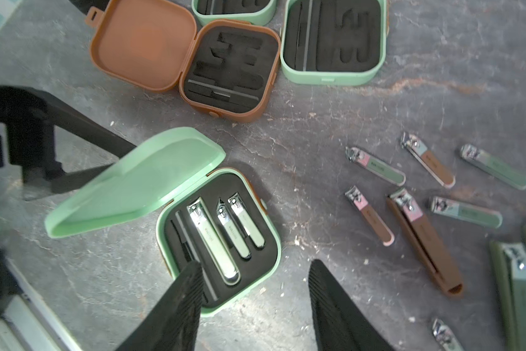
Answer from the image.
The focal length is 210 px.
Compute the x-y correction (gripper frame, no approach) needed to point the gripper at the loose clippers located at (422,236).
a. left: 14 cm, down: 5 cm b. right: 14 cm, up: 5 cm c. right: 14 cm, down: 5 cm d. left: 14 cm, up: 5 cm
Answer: c.
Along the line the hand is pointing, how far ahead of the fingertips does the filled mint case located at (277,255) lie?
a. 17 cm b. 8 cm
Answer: b.
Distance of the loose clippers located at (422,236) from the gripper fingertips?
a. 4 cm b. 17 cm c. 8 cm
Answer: b.
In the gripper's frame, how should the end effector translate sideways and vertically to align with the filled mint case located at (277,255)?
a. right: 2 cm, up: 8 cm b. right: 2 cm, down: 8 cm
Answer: b.
